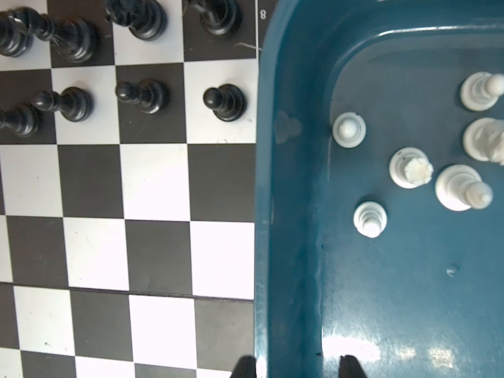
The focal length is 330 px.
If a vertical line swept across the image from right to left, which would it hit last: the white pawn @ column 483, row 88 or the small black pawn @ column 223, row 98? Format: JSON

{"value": "the small black pawn"}

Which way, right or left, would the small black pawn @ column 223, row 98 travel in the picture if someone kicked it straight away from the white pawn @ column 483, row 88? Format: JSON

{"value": "left"}

